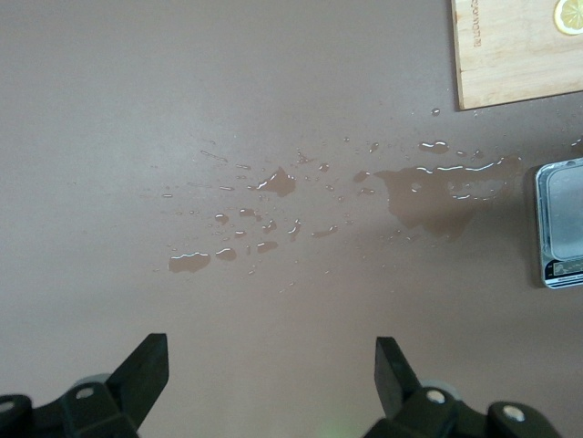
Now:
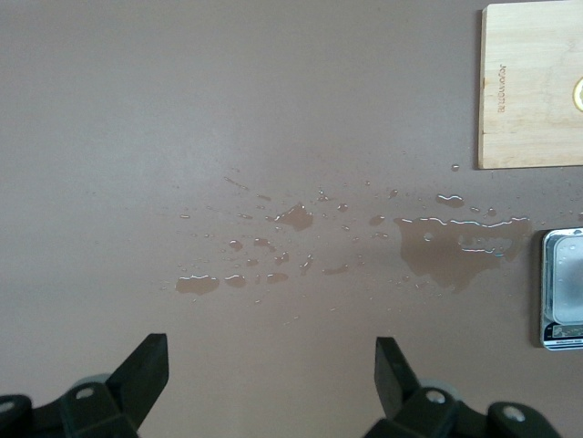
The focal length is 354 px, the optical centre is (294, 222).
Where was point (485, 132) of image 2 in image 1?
[462, 70]
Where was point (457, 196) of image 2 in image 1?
[441, 142]
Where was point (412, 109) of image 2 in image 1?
[384, 56]
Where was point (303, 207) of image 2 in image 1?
[284, 172]
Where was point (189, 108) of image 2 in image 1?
[156, 84]
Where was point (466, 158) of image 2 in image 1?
[447, 100]
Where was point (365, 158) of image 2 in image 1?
[341, 113]
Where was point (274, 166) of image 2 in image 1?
[249, 133]
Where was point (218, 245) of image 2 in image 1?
[204, 221]
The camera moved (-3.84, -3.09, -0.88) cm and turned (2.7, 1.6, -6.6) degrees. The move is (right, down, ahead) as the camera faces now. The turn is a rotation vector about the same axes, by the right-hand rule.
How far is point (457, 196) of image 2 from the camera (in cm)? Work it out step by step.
Match in image 1: (441, 142)
Lens distortion: small
With the camera's turn undone = (441, 142) rotated by (-2.7, -1.6, 6.6) degrees = (435, 177)
Shift in x = 435 - 457 = -22 px
Pixels from centre = 435 - 294 = 141 px
Depth = (focal length * move right - pixels from centre * move ahead) / shift = (354 * (-3.84) - 141 * (-0.88)) / (-22) = (-1359.36 - (-124.08)) / (-22) = -1235.28 / (-22) = 56.1 cm
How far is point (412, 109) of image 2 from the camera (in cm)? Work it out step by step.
Match in image 1: (384, 56)
Lens distortion: small
With the camera's turn undone = (384, 56) rotated by (-2.7, -1.6, 6.6) degrees = (389, 87)
Shift in x = 389 - 412 = -23 px
Pixels from centre = 389 - 294 = 95 px
Depth = (focal length * move right - pixels from centre * move ahead) / shift = (354 * (-3.84) - 95 * (-0.88)) / (-23) = (-1359.36 - (-83.6)) / (-23) = -1275.76 / (-23) = 55.5 cm
